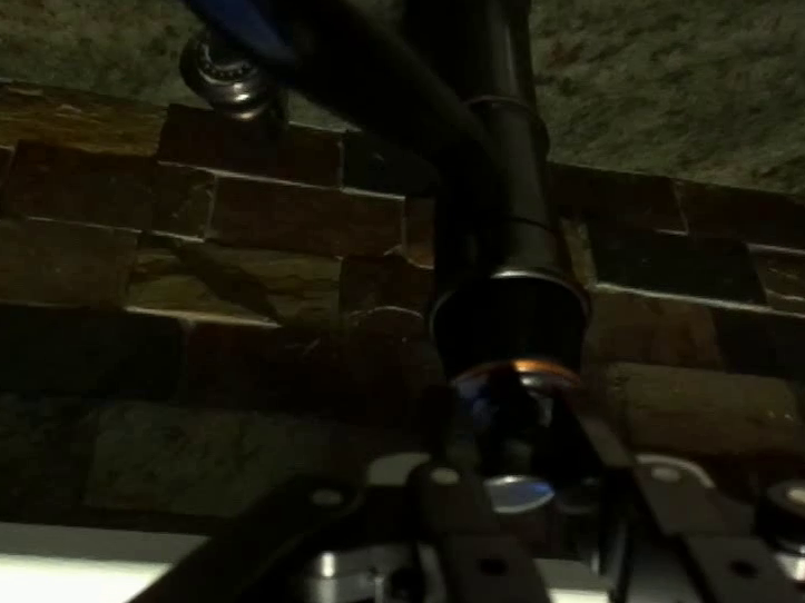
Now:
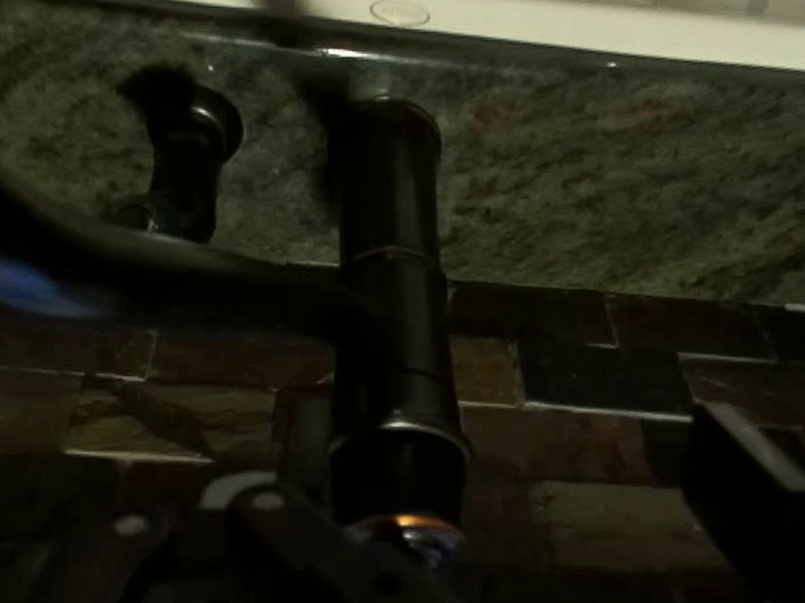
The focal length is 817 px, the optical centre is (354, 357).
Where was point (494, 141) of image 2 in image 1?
[588, 1]
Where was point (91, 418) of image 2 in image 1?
[151, 276]
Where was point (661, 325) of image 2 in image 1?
[731, 215]
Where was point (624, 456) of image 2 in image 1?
[696, 341]
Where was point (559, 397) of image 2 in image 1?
[630, 281]
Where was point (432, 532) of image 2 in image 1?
[553, 379]
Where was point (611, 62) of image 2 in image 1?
out of view
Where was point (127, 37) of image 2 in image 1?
out of view
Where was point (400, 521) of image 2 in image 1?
[518, 366]
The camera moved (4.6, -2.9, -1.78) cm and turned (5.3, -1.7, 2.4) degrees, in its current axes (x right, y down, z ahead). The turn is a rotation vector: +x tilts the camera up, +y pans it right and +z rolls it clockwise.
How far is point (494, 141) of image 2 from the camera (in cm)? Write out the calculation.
Same point in image 1: (588, 1)
Lens distortion: small
Without the rotation = (588, 1) rotated by (-5.3, 1.7, -2.4) degrees = (592, 75)
Disparity in x = 592 - 494 = 98 px
Pixels from centre = 592 - 354 = 238 px
Depth = (focal length · move right - pixels from centre · move ahead) / disparity = (817 · 4.6 - 238 · (-1.78)) / 98 = (3758.2 - (-423.64)) / 98 = 4181.84 / 98 = 42.7 cm
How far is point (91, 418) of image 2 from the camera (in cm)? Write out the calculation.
Same point in image 1: (151, 276)
Lens distortion: small
Without the rotation = (151, 276) rotated by (-5.3, 1.7, -2.4) degrees = (176, 360)
Disparity in x = 176 - 91 = 85 px
Pixels from centre = 176 - 354 = -178 px
Depth = (focal length · move right - pixels from centre · move ahead) / disparity = (817 · 4.6 - (-178) · (-1.78)) / 85 = (3758.2 - 316.84) / 85 = 3441.36 / 85 = 40.5 cm
